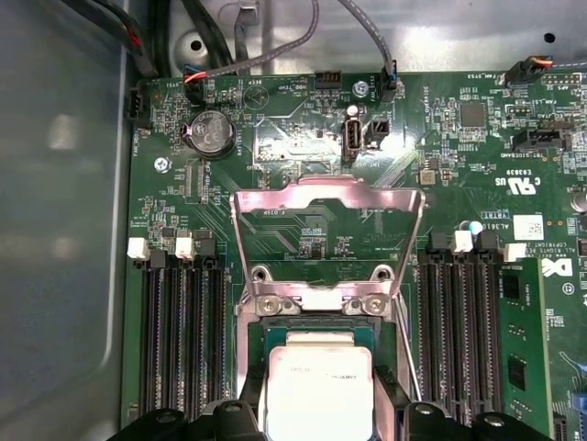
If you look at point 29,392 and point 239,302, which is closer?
point 29,392

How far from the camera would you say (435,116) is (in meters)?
0.170

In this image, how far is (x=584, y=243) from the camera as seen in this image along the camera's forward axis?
0.528 feet

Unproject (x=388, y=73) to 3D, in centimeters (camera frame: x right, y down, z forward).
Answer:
(4.0, -6.4, 15.2)

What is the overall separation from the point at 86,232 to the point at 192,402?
86mm

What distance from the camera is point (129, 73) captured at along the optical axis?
173mm

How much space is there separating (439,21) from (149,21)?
0.154m

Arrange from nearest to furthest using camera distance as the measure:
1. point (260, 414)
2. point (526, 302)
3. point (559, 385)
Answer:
1. point (260, 414)
2. point (526, 302)
3. point (559, 385)

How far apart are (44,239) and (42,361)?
4.1cm

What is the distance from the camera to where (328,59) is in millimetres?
188

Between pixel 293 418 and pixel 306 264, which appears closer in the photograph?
pixel 293 418

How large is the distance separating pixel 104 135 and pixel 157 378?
0.109 m

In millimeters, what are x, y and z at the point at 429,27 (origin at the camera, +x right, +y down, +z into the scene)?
(72, -104, 188)

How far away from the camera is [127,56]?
0.172 metres

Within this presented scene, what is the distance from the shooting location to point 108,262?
160 mm

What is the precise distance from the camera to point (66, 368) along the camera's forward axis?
131 mm

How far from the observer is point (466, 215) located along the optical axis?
165 mm

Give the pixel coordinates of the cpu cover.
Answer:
[276,197]
